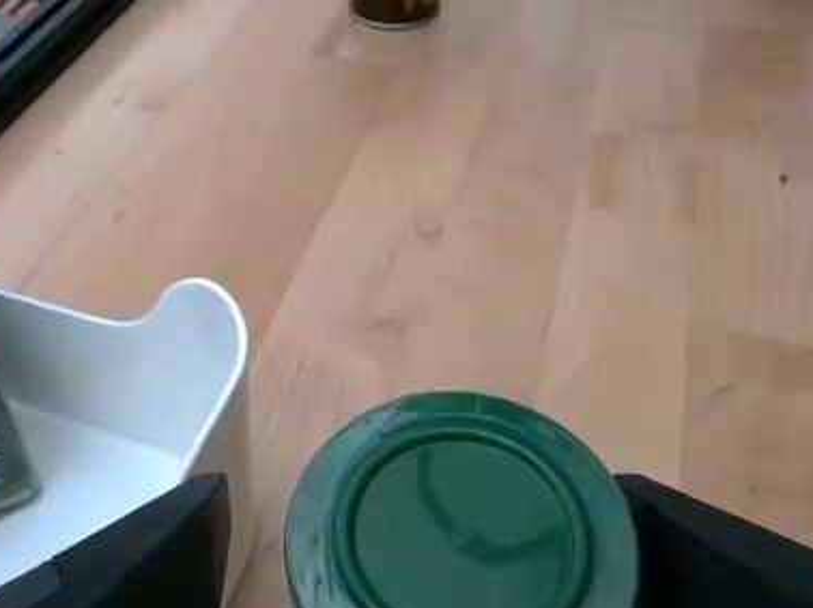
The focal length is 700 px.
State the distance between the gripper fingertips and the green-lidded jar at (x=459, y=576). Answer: 1.1 inches.
